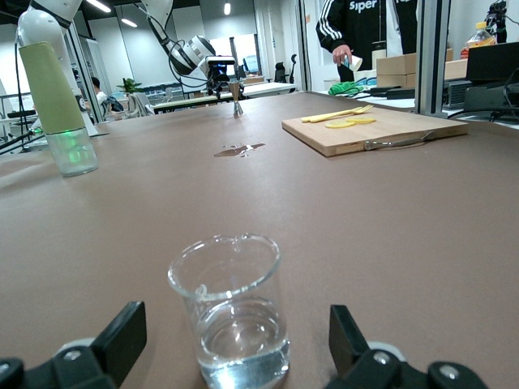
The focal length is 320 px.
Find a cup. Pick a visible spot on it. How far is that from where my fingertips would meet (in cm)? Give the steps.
Where the fingertips would meet: at (241, 310), depth ≈ 16.4 cm
Cup: at (224, 275), depth ≈ 22.2 cm
Ahead = object depth - fingertip depth = 22.2 - 16.4 = 5.8 cm
Right of the fingertips ≈ -1.6 cm
Down from the fingertips ≈ -0.3 cm
Distance = √(ahead² + right² + down²) = √(5.8² + (-1.6)² + (-0.3)²) = 6.0 cm
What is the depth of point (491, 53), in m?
0.657
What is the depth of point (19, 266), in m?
0.281
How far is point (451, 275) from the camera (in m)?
0.192
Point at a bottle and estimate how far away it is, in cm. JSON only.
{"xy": [482, 38], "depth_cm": 114.0}
